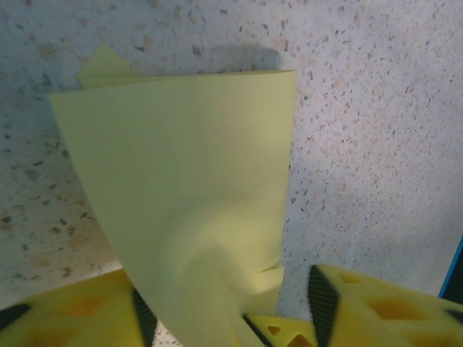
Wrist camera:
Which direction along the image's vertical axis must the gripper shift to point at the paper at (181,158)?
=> up
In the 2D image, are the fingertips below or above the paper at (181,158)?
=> below
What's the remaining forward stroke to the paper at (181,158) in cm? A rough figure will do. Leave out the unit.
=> 3
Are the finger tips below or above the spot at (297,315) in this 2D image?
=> above
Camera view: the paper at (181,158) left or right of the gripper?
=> left
